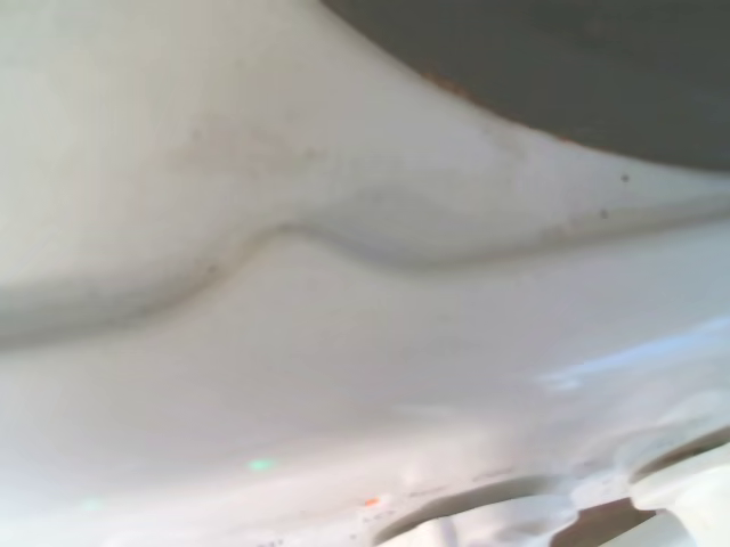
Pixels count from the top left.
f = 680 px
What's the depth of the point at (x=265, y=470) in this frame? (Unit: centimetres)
11.2
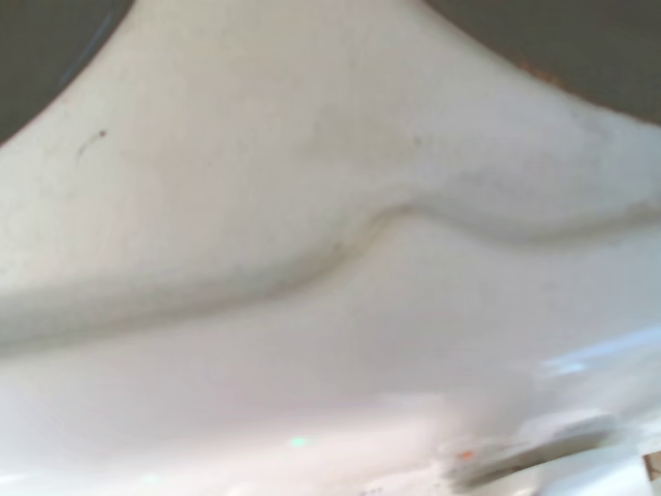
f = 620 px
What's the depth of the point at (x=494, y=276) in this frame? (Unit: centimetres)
11.1
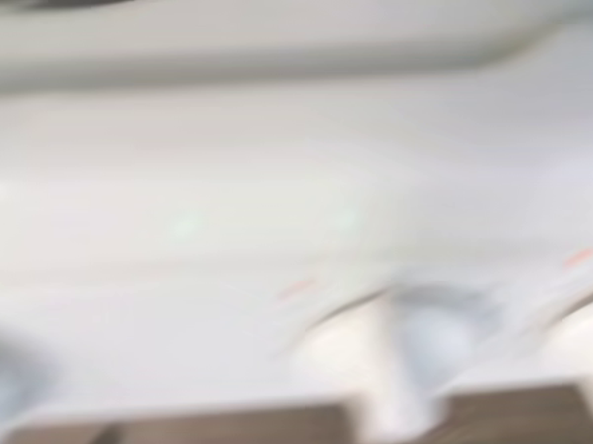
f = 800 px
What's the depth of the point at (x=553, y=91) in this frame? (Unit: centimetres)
17.3
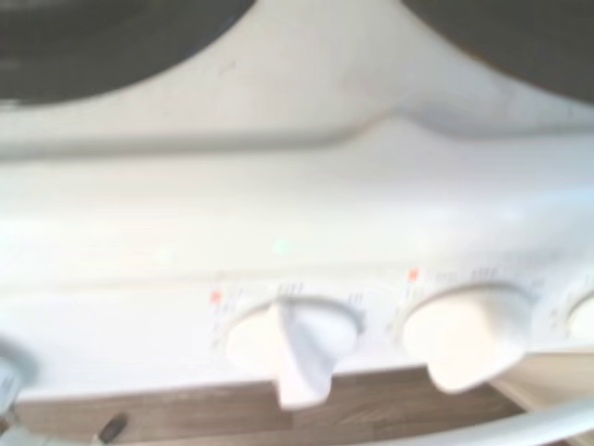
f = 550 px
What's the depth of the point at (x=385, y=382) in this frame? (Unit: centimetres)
114.6
